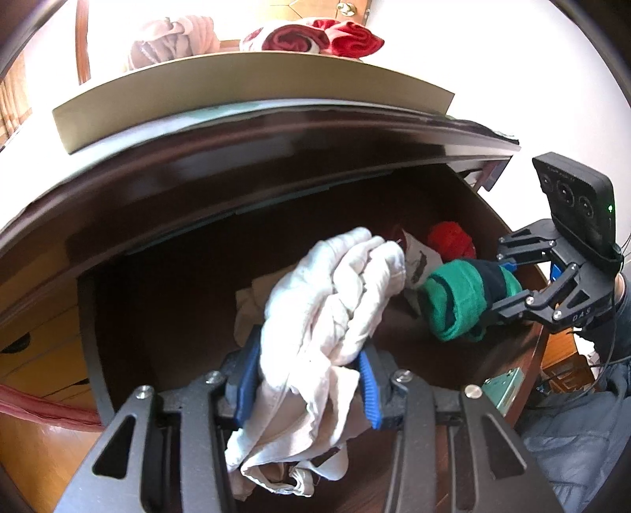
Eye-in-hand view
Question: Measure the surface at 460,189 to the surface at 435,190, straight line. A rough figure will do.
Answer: 41 millimetres

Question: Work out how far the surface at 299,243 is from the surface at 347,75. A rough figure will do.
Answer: 167 millimetres

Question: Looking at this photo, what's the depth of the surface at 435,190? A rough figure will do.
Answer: 304 millimetres

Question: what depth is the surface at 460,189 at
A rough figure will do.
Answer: 273 millimetres

